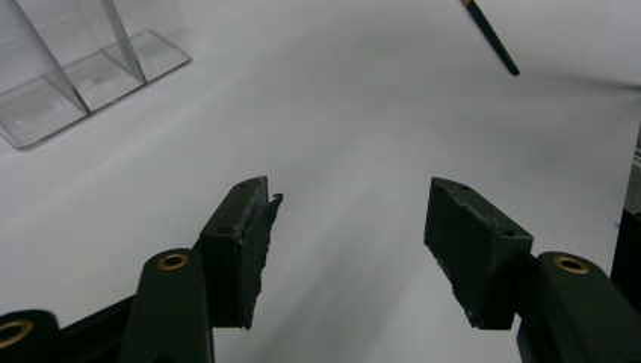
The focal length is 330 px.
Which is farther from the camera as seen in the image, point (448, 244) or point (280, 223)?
point (280, 223)

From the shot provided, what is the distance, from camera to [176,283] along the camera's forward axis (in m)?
0.06

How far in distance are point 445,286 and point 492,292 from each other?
106 millimetres

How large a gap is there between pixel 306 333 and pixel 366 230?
0.06 meters

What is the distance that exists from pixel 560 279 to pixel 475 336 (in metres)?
0.12

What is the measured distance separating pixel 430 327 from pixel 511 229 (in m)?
0.11

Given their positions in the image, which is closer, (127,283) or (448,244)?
(448,244)

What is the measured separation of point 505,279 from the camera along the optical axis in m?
0.07

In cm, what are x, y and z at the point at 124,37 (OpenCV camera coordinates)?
(-12.2, -9.0, 20.3)

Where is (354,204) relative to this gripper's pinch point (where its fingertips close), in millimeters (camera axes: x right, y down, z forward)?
(11, 6, 82)

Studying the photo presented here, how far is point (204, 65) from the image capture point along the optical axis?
0.830 feet

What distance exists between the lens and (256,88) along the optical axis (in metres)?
0.24

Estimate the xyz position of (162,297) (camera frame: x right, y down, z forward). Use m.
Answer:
(-0.028, 0.020, 0.057)

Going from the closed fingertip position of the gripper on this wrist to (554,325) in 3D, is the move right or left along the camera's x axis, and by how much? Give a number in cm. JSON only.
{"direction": "right", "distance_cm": 3.2}

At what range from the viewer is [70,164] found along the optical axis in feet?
0.64

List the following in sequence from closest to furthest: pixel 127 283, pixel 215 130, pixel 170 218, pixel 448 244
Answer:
pixel 448 244 < pixel 127 283 < pixel 170 218 < pixel 215 130

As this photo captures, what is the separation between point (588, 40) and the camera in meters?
0.32

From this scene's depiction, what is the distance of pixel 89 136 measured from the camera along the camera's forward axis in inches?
8.14

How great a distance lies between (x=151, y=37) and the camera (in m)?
0.22

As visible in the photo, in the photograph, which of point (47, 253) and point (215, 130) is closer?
point (47, 253)

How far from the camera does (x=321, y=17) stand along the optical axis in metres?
0.30

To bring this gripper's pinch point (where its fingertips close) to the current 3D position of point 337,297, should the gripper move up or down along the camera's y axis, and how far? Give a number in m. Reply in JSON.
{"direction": "down", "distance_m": 0.051}

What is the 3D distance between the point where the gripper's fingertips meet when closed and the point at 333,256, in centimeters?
7.2

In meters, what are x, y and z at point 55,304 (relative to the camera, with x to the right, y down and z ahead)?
(-0.124, 0.058, 0.152)

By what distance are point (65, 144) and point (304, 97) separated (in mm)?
157

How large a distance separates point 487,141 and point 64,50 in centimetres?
27.2

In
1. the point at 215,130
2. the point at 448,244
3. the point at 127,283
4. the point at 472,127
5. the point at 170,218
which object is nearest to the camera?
the point at 448,244
